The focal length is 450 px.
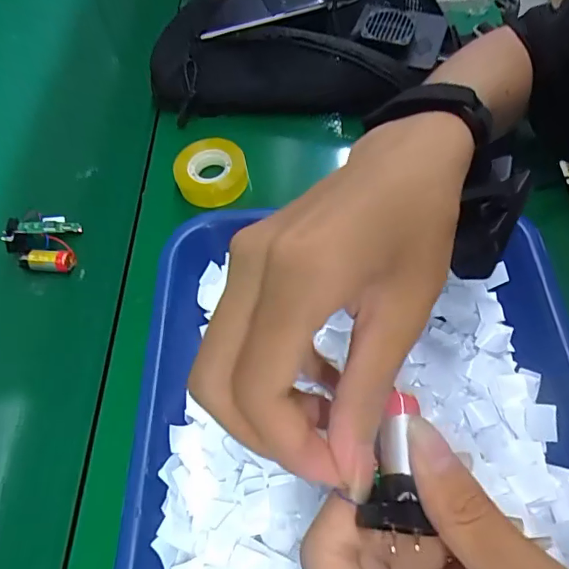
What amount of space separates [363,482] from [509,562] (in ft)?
0.148

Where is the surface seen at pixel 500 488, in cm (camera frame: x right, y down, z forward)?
(11.6, 10.9, 24.2)

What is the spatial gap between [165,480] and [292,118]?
1.030 feet

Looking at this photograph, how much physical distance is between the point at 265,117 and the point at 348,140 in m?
0.088

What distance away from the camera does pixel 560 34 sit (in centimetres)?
26.8

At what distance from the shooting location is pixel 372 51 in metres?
0.361

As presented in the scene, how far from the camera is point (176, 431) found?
0.264 meters

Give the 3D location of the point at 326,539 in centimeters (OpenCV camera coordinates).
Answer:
(1.3, 8.0, 14.4)

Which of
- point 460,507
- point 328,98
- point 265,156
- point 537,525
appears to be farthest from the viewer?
point 265,156

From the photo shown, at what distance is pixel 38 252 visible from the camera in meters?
0.339

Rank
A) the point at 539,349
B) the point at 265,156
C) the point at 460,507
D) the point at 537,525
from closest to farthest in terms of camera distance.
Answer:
the point at 460,507
the point at 537,525
the point at 539,349
the point at 265,156

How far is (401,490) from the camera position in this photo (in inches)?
5.86

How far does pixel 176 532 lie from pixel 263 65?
0.355 m

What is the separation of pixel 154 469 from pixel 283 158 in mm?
326

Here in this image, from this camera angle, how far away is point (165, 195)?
518mm

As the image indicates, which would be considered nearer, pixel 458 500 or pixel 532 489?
pixel 458 500

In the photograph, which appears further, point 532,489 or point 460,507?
point 532,489

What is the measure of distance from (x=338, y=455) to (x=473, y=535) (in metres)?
0.044

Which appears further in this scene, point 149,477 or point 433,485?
point 149,477

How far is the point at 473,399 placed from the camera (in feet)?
0.874

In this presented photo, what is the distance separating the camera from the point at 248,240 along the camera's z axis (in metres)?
0.150

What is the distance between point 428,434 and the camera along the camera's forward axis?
0.153 metres

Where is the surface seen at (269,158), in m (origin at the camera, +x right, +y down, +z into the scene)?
(-0.015, -0.132, 0.467)
